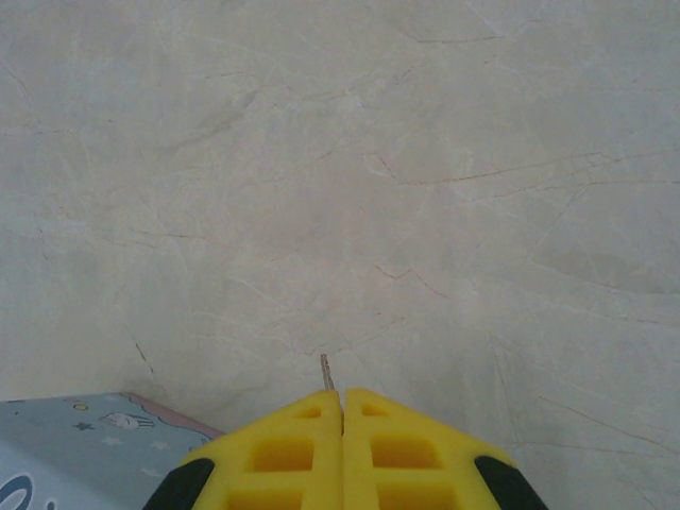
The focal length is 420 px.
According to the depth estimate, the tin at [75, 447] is 116mm from the camera.
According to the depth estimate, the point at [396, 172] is 176mm from the camera.
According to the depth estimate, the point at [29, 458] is 109mm from the camera.
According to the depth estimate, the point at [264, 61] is 216mm from the camera.
